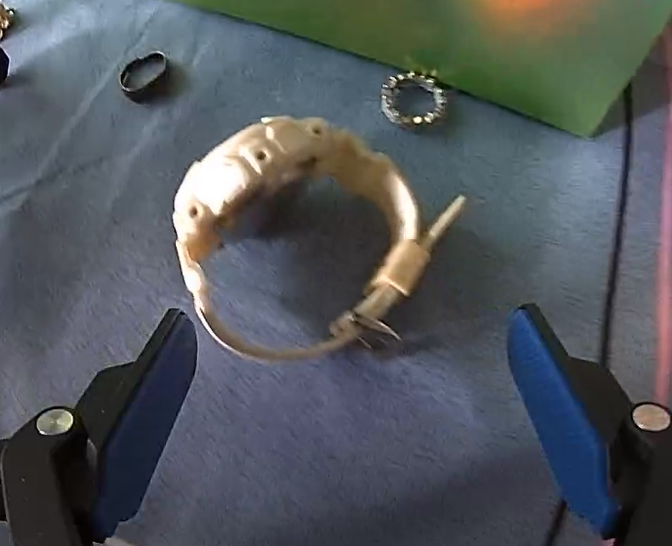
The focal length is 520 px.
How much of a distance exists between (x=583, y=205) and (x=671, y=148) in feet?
0.170

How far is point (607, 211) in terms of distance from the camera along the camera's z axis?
6.27 inches

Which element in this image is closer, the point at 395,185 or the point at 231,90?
the point at 395,185

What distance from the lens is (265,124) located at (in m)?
0.124

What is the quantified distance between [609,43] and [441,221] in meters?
0.073

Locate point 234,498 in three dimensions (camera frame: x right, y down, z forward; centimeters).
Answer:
(-2.8, 6.3, 13.3)

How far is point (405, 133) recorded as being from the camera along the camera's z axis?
0.169m

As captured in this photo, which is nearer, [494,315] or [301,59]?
[494,315]

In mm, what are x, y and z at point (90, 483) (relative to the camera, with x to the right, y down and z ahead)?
(-37, 34, 70)

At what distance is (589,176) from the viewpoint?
16.3 cm

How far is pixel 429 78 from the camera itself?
17.1cm

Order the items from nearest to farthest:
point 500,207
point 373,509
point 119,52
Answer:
point 373,509
point 500,207
point 119,52

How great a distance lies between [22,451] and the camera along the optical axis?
6.9 centimetres

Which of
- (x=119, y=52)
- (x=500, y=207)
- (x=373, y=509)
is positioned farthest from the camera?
(x=119, y=52)

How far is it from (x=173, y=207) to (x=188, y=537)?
0.101 meters

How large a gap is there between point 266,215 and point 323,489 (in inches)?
3.25

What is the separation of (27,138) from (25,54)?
0.047 meters

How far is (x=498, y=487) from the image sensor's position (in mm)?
133

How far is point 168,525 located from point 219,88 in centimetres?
14.4

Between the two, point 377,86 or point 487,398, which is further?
point 377,86

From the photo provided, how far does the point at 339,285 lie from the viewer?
15.3 cm

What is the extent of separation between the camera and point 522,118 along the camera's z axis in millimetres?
170

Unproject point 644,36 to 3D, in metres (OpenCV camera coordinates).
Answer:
(0.086, -0.062, 0.116)
